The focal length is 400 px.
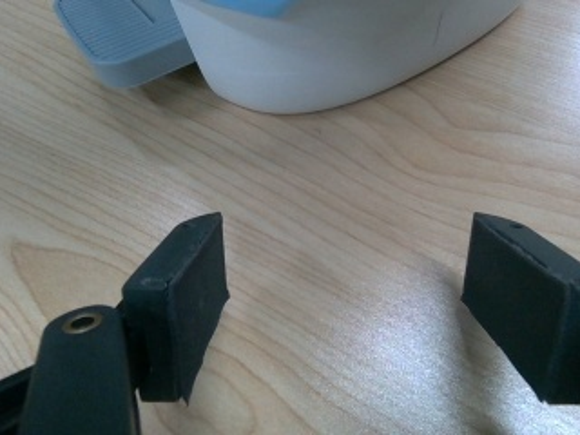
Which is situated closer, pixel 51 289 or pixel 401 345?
pixel 401 345

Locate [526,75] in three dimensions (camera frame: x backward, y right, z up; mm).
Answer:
(-151, 94, 57)

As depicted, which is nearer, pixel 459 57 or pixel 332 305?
pixel 332 305

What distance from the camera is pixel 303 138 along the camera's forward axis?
5.79 inches

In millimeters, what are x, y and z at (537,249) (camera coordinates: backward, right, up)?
(-71, 47, -6)

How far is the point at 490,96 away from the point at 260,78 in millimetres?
88

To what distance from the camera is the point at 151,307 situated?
0.07 metres

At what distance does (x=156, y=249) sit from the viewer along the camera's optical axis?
78 millimetres

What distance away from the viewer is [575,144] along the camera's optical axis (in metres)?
0.13

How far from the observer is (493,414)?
0.299 feet

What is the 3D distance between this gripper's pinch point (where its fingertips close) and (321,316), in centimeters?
2.2

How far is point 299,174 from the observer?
0.14 meters

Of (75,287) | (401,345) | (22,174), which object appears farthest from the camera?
(22,174)

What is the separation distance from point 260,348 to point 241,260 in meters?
0.03

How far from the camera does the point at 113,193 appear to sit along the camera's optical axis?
14.4 cm

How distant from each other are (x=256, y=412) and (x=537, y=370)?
0.07 metres

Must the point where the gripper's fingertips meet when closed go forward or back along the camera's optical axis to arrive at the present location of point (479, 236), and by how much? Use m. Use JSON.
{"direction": "back", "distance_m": 0.028}

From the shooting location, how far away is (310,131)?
0.15 metres

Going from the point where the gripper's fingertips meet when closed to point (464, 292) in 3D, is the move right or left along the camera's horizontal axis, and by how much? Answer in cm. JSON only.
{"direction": "right", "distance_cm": 3.3}

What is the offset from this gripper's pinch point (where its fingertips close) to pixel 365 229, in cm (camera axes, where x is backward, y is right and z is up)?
(-1.1, 0.9, 0.3)

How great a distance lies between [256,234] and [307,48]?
0.198 ft

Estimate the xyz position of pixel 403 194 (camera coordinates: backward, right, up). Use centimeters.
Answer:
(-12.8, 3.7, 0.7)

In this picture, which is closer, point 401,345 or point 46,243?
point 401,345

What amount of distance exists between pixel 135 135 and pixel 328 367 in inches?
4.58

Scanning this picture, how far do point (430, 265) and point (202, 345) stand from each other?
0.07 meters

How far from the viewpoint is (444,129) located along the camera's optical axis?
0.14 m

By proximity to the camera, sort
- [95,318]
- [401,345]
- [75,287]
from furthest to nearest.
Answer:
[75,287], [401,345], [95,318]
